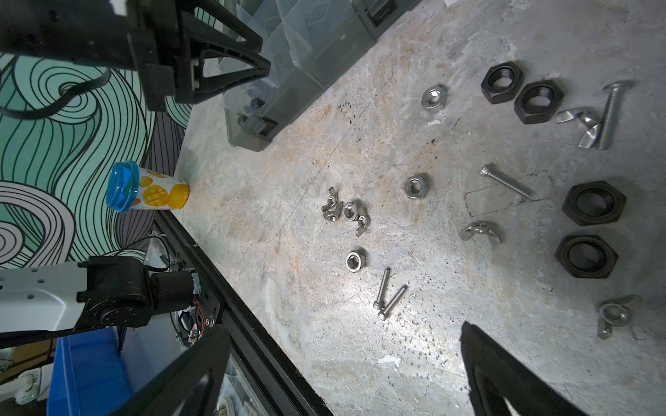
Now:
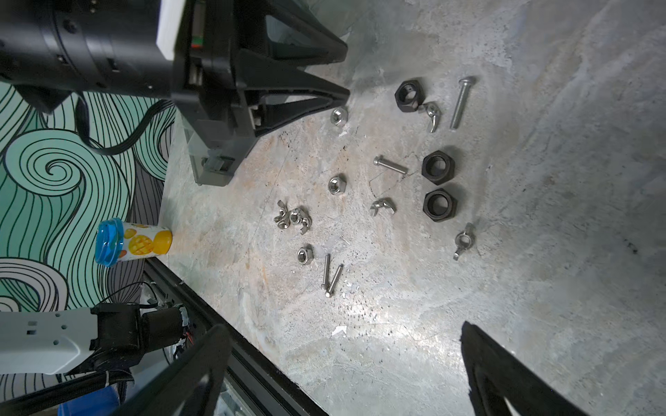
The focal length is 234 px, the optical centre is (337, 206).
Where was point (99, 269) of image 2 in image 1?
[108, 212]
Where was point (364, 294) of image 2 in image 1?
[432, 330]
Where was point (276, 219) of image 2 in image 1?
[323, 208]
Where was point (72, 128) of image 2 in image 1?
hidden
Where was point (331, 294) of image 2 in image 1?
[385, 317]
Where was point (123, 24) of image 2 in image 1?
out of view
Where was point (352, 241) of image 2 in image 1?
[425, 261]
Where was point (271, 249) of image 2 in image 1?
[309, 239]
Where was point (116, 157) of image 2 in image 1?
[136, 92]
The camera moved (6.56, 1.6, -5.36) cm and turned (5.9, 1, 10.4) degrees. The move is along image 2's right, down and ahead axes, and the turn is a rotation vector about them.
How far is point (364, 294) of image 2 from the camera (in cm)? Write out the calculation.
Same point in image 1: (432, 330)
Lens distortion: small, but non-square pixels can throw off triangulation
Estimated depth ≈ 23.8 cm
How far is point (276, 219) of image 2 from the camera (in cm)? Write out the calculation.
Same point in image 1: (323, 208)
Lens distortion: small
Without the rotation = (323, 208) rotated by (-5.9, -1, -10.4) degrees = (322, 235)
Shift in x = 322 - 276 = 46 px
Pixels from centre = 322 - 337 = -15 px
Depth = (focal length · move right - pixels from centre · move ahead) / shift = (234 · 6.56 - (-15) · (-5.36)) / 46 = (1535.04 - 80.4) / 46 = 1454.64 / 46 = 31.6 cm
